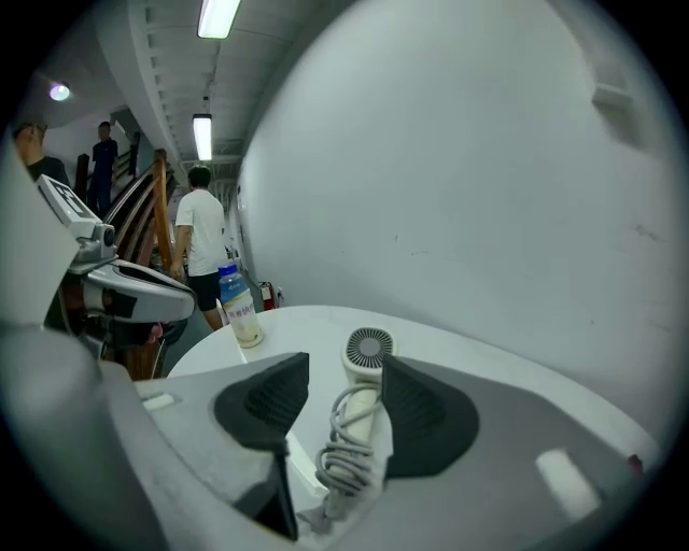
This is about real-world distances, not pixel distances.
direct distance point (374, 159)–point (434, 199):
23 centimeters
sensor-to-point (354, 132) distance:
46 centimeters
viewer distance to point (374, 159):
44 centimeters
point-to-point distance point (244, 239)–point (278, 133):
229 centimeters
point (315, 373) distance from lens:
28 centimeters
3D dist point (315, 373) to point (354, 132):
71 centimeters
